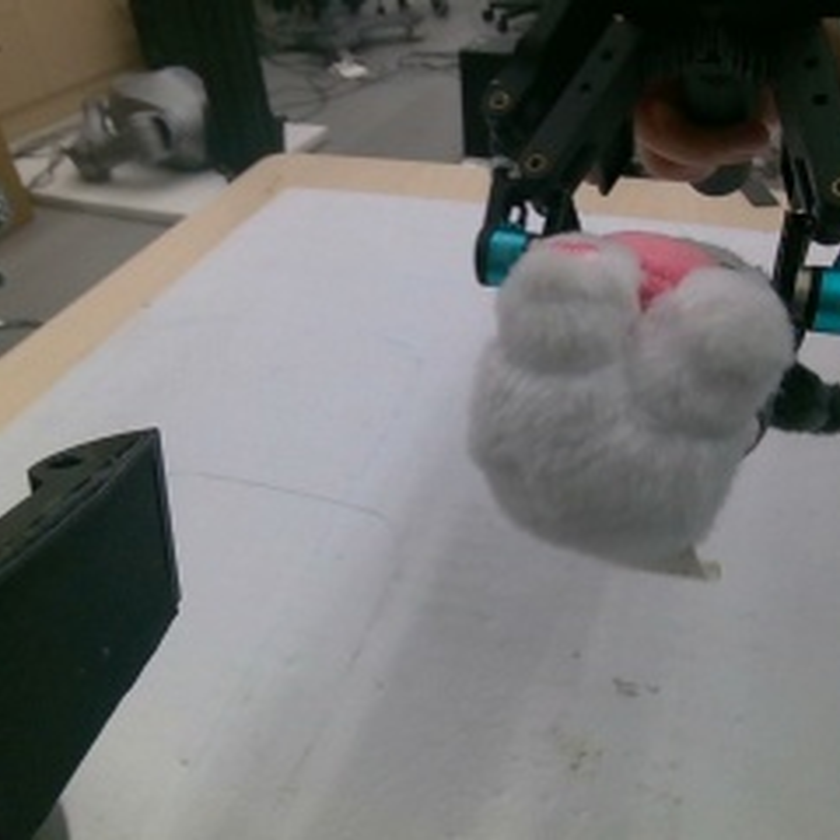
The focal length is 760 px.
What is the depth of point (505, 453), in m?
0.123
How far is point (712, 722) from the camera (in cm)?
26.3
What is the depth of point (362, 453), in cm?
37.9
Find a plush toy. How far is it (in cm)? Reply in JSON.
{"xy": [635, 383], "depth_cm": 11.4}
